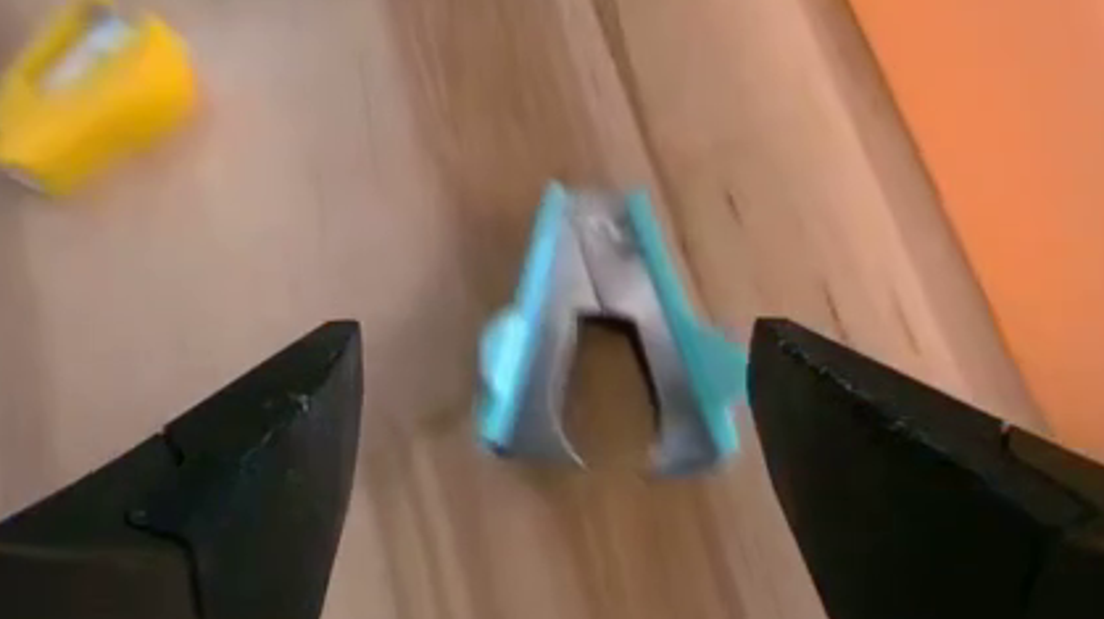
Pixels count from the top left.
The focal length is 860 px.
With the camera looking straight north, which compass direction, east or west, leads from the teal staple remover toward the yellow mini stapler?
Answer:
west
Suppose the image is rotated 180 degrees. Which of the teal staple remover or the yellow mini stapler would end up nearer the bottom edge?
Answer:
the yellow mini stapler
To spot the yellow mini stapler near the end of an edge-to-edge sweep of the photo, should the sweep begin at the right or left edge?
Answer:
right
